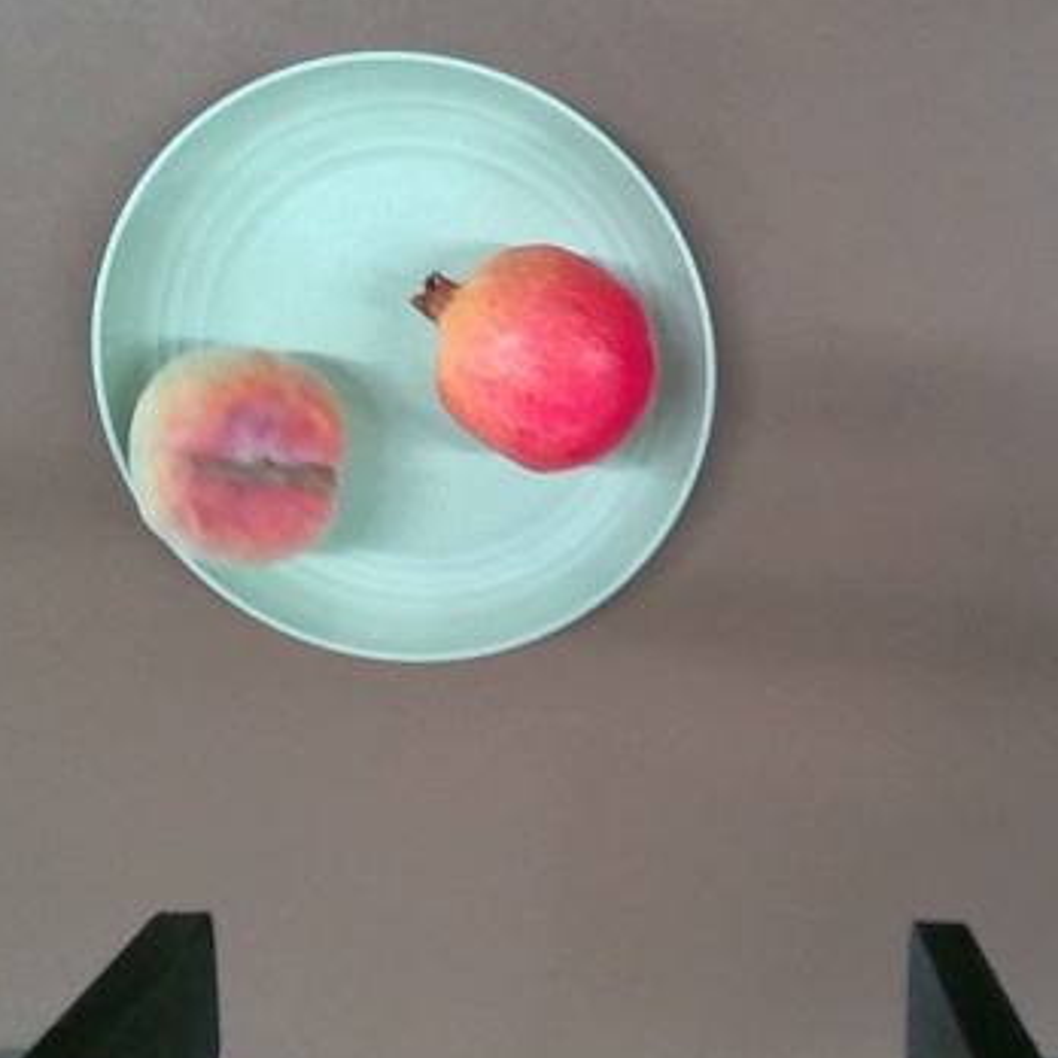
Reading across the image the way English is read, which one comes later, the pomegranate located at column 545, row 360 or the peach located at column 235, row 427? the pomegranate
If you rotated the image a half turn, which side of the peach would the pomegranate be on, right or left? left
